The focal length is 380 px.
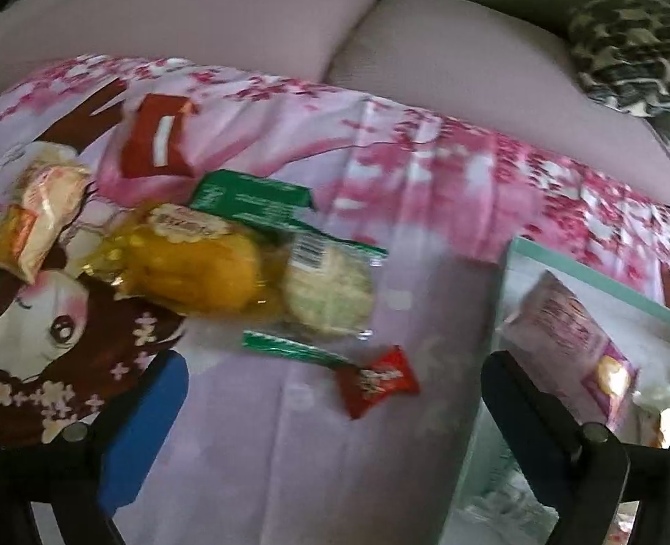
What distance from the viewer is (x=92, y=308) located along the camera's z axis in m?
0.193

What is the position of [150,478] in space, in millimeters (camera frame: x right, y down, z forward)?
(-91, 104, 150)

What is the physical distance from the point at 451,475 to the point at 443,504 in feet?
0.054

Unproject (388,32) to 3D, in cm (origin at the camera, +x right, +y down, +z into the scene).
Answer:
(8.0, -34.8, 46.2)

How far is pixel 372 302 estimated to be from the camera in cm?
20.0

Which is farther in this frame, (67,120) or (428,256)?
(67,120)

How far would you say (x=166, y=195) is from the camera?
0.244m

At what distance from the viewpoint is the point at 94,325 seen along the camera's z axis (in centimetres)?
18.8

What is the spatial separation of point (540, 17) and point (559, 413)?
3.023 feet

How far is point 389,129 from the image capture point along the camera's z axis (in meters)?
0.313

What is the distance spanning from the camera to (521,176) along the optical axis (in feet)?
0.974

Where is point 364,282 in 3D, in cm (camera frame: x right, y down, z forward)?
(1.6, 0.5, 20.2)

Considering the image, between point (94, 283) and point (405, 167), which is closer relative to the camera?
point (94, 283)

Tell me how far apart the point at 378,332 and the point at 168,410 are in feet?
0.439

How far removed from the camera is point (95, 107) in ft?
0.921

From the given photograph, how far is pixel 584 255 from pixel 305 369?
238 mm

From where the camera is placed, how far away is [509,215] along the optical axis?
0.267m

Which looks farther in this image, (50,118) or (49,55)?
(49,55)

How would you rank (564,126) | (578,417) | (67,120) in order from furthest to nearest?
1. (564,126)
2. (67,120)
3. (578,417)

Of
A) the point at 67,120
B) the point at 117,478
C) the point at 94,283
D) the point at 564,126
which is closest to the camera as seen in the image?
the point at 117,478

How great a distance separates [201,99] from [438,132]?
0.222m

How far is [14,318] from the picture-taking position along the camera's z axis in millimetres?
178

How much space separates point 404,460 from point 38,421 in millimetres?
203
